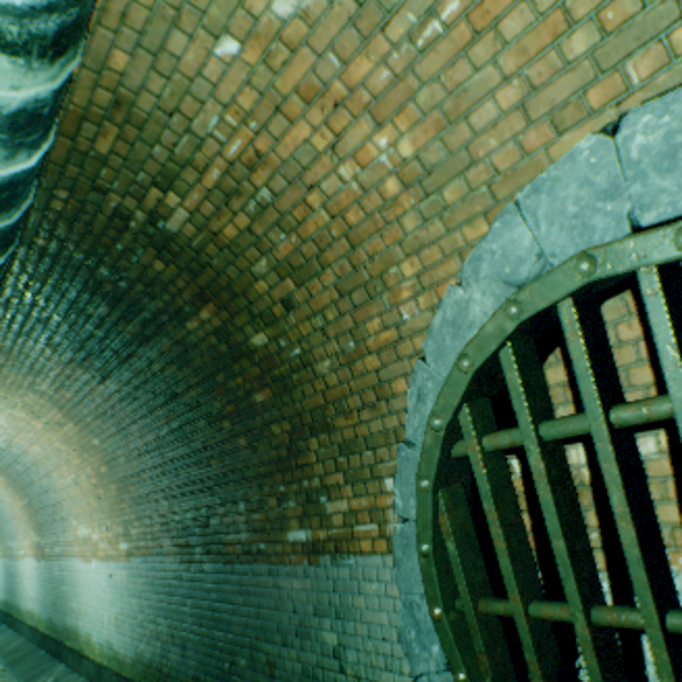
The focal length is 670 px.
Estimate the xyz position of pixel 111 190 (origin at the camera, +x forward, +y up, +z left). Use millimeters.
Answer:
(4424, 896, 1435)

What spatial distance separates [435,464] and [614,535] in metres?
0.81

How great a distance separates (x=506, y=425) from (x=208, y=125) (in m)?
2.15

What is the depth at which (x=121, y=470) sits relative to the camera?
856 cm

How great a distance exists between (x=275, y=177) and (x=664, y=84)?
78.0 inches

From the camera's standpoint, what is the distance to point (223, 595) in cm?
603

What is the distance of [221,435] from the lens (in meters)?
5.91

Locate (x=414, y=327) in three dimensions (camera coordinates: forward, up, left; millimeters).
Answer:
(3639, 44, -400)

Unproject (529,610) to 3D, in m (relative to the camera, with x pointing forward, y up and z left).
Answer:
(2.58, -1.12, -0.78)

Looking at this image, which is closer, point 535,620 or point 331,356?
point 535,620

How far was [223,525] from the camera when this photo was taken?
20.0 ft

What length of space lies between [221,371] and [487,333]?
11.0ft

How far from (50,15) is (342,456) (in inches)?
121

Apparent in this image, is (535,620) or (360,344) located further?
(360,344)

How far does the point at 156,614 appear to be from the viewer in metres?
7.65

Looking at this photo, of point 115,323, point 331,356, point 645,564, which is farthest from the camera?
point 115,323

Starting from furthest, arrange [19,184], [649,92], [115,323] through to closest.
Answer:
[115,323], [19,184], [649,92]

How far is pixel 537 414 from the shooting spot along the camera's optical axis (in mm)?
2466

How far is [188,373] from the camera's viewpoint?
589 cm

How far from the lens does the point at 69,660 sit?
1121 cm

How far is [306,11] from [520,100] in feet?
3.10

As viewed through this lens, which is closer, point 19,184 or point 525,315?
point 525,315

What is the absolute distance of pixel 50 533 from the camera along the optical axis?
13393mm
